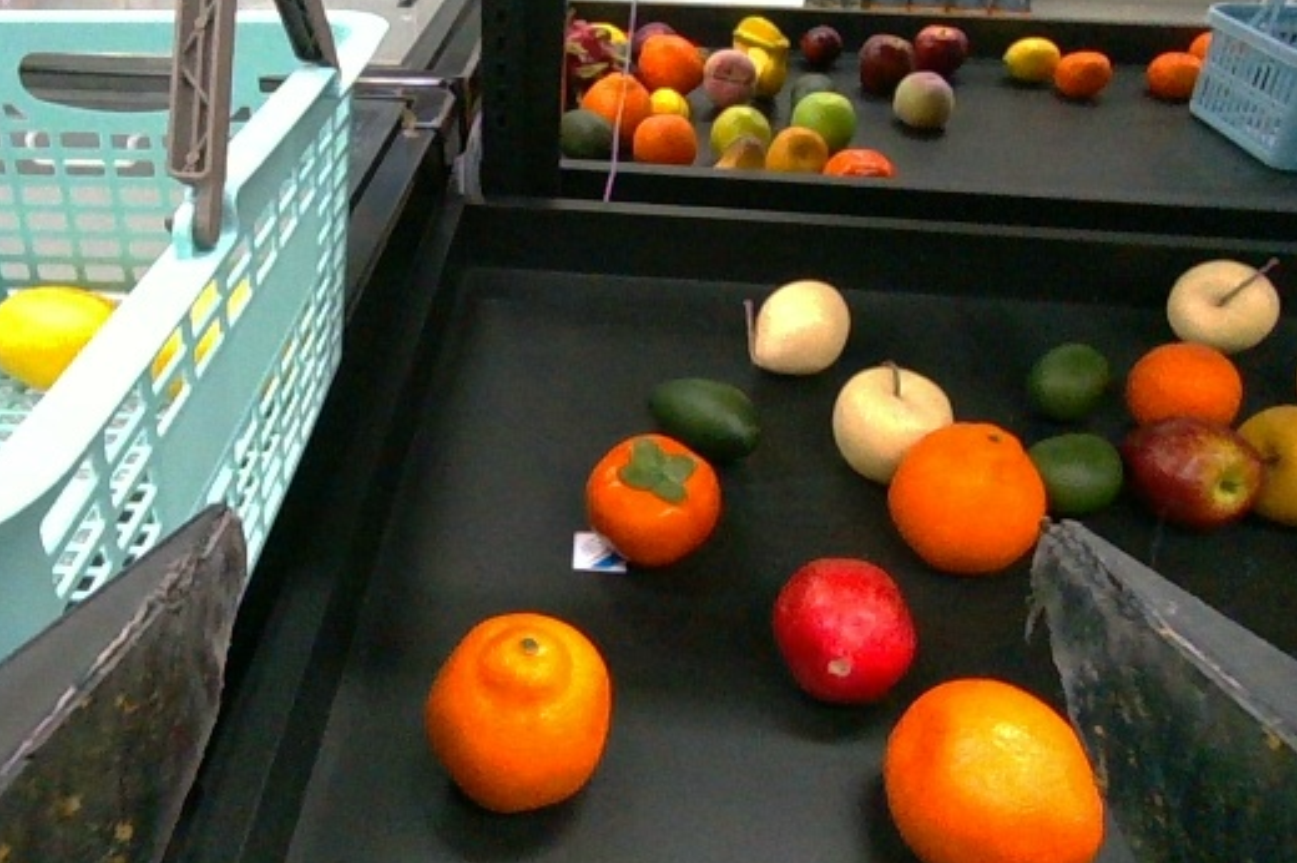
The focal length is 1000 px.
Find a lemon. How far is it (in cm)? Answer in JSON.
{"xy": [48, 335], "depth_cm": 51.9}
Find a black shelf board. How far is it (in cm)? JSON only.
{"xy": [502, 577], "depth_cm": 64.3}
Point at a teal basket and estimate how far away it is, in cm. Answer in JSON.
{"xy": [128, 452], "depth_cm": 27.1}
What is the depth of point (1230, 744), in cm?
7.5
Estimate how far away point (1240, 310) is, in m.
0.867
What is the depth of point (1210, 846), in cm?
7.7
